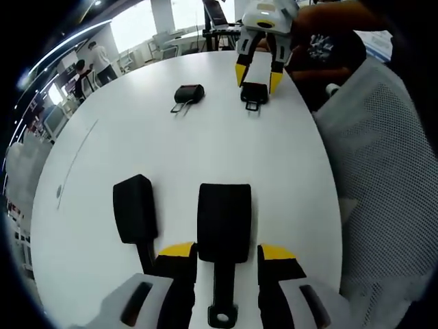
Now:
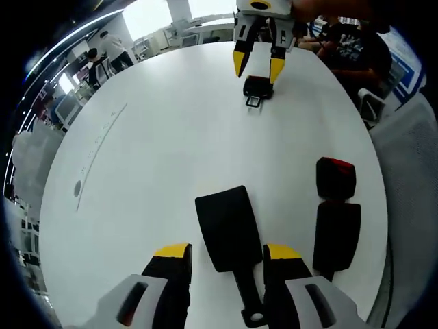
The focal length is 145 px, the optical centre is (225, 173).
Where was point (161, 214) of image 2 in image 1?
[102, 197]
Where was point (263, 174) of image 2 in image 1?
[171, 160]
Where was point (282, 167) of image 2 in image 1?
[189, 153]
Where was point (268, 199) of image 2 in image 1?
[171, 181]
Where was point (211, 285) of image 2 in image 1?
[126, 257]
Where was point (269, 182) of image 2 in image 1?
[175, 167]
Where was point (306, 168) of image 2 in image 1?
[214, 151]
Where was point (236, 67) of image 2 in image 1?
moved
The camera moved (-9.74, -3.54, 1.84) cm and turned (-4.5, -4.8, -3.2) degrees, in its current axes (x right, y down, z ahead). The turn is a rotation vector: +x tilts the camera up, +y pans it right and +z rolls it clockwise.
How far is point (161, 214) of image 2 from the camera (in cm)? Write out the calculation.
Same point in image 1: (102, 197)
Lens distortion: too large to triangulate
Depth by eye ≈ 15.8 cm
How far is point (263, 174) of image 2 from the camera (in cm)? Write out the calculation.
Same point in image 1: (171, 160)
Lens distortion: small
Corrected for the turn = (171, 160) rotated by (4.5, 4.8, 3.2) degrees = (185, 146)
Disparity in x = 185 − 263 = -78 px
Pixels from centre = 185 − 225 = -40 px
Depth = (focal length × move right − pixels from centre × move ahead) ÷ disparity = (145 × (-9.74) − (-40) × 1.84) ÷ (-78) = (-1412.3 − (-73.6)) ÷ (-78) = -1338.7 ÷ (-78) = 17.2 cm
